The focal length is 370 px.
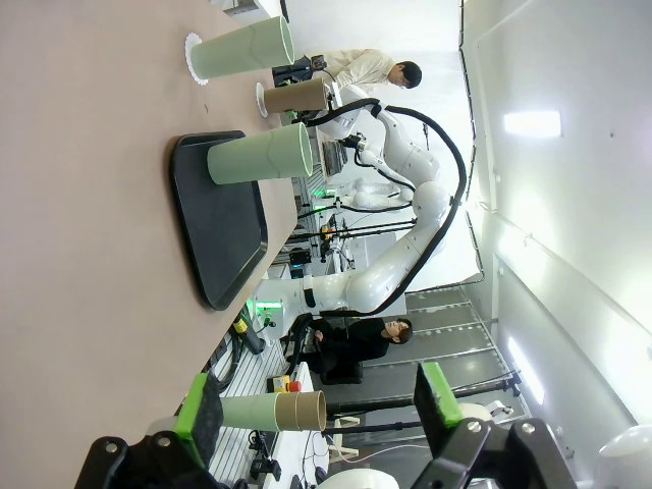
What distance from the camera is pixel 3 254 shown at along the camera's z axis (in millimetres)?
194

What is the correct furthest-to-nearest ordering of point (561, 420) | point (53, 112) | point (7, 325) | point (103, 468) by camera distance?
1. point (561, 420)
2. point (53, 112)
3. point (7, 325)
4. point (103, 468)

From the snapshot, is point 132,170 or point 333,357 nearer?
point 132,170

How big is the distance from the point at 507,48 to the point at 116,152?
363.5 centimetres

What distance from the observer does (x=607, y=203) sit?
199.0 centimetres

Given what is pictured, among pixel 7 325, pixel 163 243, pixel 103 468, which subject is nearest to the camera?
pixel 103 468

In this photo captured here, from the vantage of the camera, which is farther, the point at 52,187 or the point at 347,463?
the point at 347,463

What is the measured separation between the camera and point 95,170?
30.8cm

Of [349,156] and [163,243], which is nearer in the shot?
[163,243]

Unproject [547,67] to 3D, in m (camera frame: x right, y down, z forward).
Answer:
(1.795, -1.444, 2.321)

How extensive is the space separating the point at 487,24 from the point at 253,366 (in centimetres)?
376.8

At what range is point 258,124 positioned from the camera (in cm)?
87.0

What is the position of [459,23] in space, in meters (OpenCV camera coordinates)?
(1.217, -1.997, 2.710)

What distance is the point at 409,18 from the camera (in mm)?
2685

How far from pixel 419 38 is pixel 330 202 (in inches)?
67.78

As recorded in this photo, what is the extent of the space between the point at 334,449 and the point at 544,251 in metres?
2.455

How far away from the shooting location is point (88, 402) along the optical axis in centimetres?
25.6

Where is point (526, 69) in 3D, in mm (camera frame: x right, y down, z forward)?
(1783, -1568, 2639)

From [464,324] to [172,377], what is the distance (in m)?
4.471

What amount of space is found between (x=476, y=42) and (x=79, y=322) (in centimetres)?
417.1

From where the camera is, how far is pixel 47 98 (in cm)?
23.7

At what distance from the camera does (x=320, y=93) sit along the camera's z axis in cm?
88.5

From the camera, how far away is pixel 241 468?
812 mm
